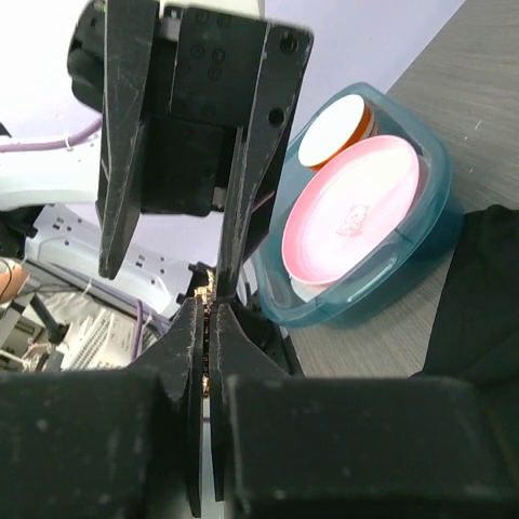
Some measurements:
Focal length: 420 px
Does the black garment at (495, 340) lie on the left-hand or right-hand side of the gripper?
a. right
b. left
a. right

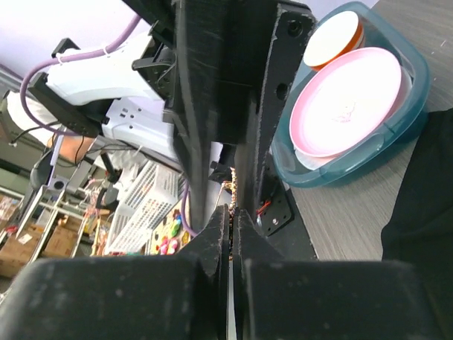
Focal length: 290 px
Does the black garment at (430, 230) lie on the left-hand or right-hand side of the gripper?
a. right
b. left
a. right

